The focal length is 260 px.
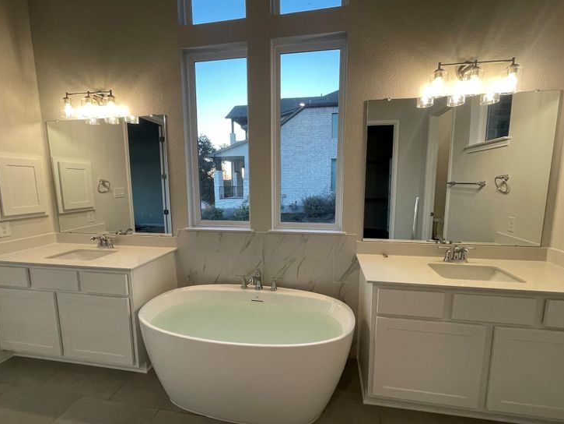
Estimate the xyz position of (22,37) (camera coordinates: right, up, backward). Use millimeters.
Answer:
(-2138, 1433, -2201)

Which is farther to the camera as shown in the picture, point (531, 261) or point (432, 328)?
point (531, 261)

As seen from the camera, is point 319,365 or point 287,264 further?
point 287,264

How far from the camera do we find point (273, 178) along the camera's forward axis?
6.98 feet

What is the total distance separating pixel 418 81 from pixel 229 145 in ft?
4.86

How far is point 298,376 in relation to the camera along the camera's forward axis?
137 centimetres

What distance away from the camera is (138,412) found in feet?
5.26

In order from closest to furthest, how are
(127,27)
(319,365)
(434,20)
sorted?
1. (319,365)
2. (434,20)
3. (127,27)

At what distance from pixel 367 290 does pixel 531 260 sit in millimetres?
1215

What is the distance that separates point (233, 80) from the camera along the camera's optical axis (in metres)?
2.20

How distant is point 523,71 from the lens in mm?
1711

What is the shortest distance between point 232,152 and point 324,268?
121 cm

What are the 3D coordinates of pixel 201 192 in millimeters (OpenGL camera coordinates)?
(-698, 174, -2312)

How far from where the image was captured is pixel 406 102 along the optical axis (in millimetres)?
1861

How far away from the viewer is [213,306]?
2.07m

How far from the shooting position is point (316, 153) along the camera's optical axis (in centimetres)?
210

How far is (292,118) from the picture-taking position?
83.2 inches

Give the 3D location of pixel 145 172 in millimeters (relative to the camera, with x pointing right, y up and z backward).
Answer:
(-1167, 338, -2276)

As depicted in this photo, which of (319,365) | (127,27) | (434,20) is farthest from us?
(127,27)

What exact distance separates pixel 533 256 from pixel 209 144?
2.55 metres

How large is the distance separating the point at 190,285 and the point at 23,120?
194 centimetres

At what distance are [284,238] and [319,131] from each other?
886mm
